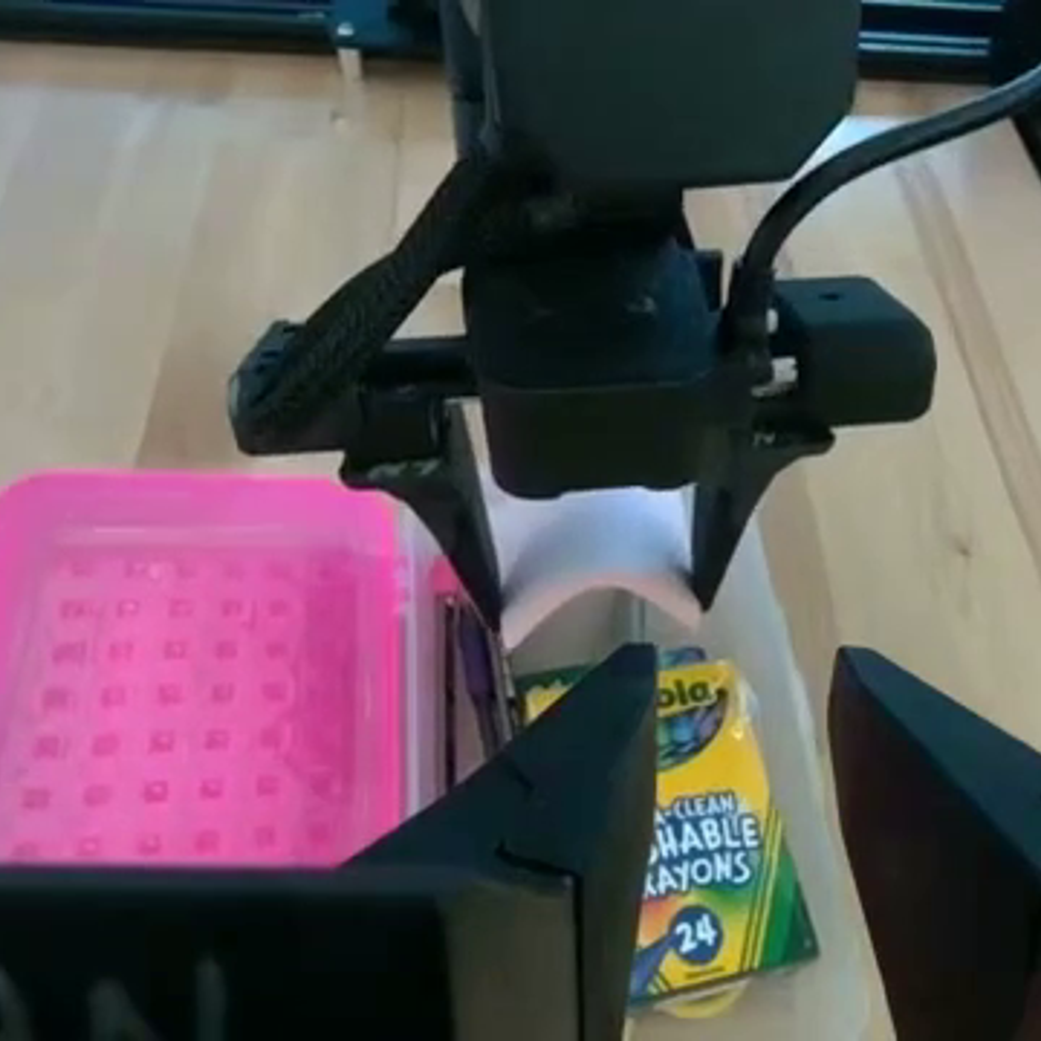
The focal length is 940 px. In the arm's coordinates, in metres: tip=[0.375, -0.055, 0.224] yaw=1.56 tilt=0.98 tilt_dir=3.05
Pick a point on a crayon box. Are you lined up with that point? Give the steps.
Crayon box: pixel (698, 840)
Spot straight below the gripper: (612, 1017)
Error right in the image ≈ 0.023 m
Error up in the image ≈ 0.043 m
Image right, in the arm's axes = (cos(yaw), sin(yaw)) = (cos(1.56), sin(1.56)) = (0.011, 1.000)
Image up, in the arm's axes = (-sin(yaw), cos(yaw)) = (-1.000, 0.011)
Move = error right × image right + error up × image up = 0.023 × (0.011, 1.000) + 0.043 × (-1.000, 0.011) = (-0.043, 0.023) m
New position = tip + move = (0.375, -0.055) + (-0.043, 0.023) = (0.332, -0.032) m
Distance to move = √((-0.043)² + 0.023²) = 0.049 m
Lined up (within 0.02 m)? 0.049 ≥ 0.02, so no
